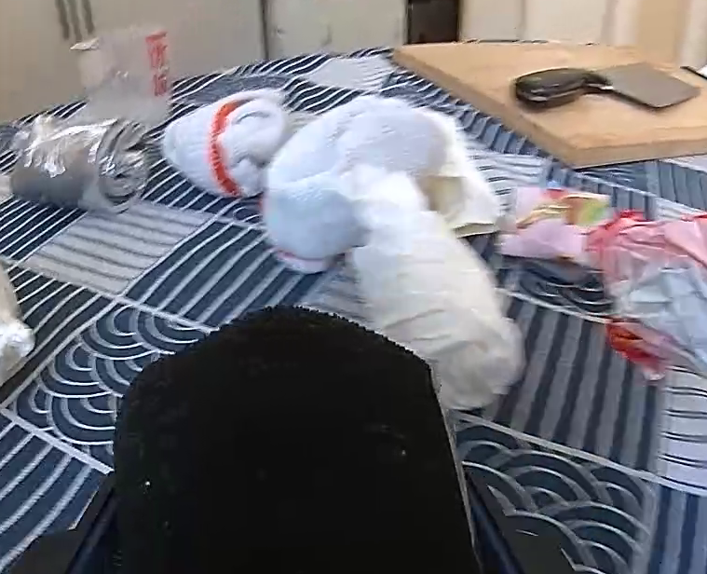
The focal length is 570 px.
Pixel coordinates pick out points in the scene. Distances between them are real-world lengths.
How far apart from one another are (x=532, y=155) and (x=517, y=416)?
0.23 m

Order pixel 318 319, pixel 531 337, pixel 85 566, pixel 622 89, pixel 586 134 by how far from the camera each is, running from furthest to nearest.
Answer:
pixel 622 89 > pixel 586 134 > pixel 531 337 > pixel 318 319 > pixel 85 566

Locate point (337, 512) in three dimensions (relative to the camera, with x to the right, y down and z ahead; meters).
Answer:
(-0.002, 0.033, 0.080)

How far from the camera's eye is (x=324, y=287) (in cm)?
24.7

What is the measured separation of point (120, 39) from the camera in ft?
1.18

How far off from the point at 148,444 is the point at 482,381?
0.389 ft

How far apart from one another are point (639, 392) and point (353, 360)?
15.3 cm

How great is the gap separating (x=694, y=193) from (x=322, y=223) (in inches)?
11.06

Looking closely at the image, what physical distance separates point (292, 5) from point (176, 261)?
129.0cm

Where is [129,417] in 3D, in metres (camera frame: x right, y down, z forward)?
(-0.039, 0.023, 0.095)

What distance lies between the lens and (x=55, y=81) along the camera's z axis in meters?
1.29

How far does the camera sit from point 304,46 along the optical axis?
1381mm

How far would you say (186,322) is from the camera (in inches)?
8.96

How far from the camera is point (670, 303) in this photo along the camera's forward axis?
0.13 metres

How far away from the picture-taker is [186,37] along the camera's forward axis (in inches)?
55.37

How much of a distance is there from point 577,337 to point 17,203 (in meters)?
0.32

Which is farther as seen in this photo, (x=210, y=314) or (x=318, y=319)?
(x=210, y=314)

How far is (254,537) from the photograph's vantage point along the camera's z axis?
0.08m

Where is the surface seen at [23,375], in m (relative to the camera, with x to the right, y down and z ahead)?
(-0.131, 0.034, 0.200)

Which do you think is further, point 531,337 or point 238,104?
point 238,104

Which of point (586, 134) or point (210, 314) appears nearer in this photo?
point (210, 314)

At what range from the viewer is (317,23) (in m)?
1.29

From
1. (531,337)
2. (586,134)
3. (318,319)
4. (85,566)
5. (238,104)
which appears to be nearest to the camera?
(85,566)
